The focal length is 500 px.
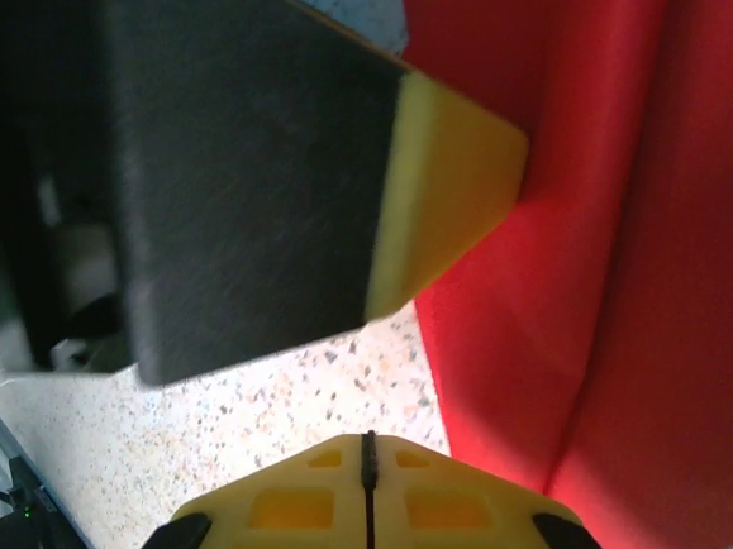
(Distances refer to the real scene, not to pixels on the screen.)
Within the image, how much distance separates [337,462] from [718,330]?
63mm

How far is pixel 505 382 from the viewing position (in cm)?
10.2

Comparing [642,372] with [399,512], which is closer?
[399,512]

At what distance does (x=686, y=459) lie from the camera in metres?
0.082

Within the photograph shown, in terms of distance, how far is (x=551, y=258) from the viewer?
9.1cm

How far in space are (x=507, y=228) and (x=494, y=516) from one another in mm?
53

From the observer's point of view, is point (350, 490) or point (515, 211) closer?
point (350, 490)

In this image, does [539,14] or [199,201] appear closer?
[199,201]

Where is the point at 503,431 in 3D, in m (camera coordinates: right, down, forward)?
(0.029, 0.033, 0.105)

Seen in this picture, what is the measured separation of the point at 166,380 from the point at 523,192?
0.069 meters

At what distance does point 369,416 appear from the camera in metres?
0.132

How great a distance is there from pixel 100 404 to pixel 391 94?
29.7 cm

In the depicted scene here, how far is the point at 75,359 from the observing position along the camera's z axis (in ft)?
0.238

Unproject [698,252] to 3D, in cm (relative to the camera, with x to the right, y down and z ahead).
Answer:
(5.1, -0.3, 7.6)

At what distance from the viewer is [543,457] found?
9.9cm

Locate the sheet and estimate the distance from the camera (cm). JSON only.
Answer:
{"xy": [627, 222], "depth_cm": 8.1}

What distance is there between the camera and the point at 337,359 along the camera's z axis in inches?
5.39

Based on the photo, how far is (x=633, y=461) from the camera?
8.8 centimetres
